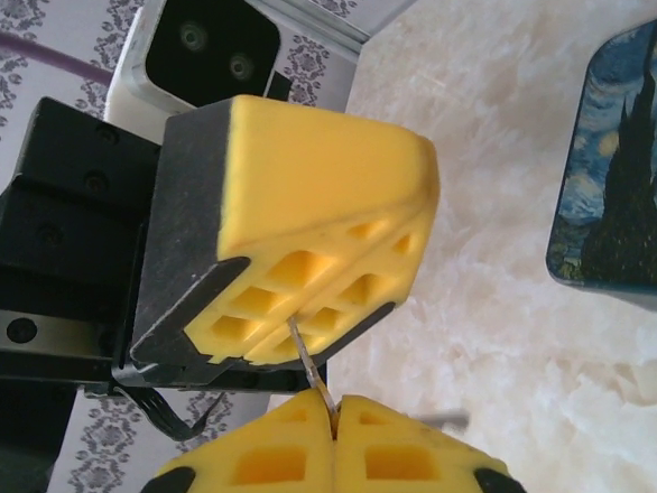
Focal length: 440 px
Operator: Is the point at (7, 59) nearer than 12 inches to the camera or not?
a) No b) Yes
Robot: a
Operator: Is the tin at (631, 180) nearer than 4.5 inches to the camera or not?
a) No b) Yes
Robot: a
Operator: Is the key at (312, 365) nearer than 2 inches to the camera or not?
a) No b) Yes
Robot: a
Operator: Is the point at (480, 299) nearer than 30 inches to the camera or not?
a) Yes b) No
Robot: a
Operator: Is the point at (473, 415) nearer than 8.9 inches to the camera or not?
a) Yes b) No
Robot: b
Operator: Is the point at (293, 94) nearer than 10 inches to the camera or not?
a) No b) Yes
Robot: a
